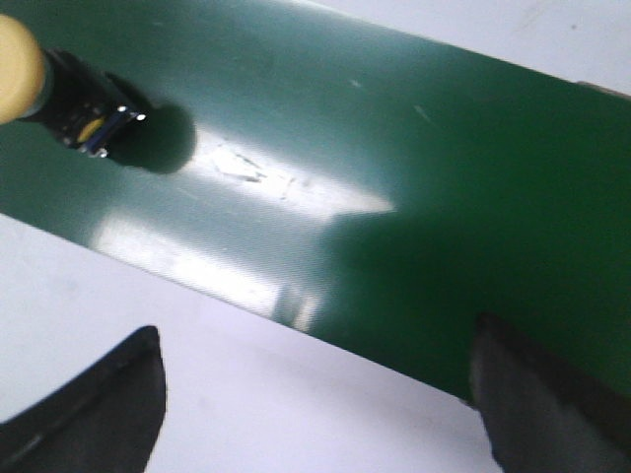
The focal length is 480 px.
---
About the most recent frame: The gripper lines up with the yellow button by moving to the left.
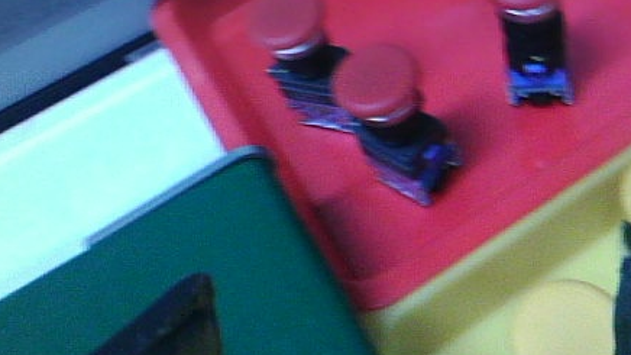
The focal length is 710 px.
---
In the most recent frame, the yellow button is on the right.
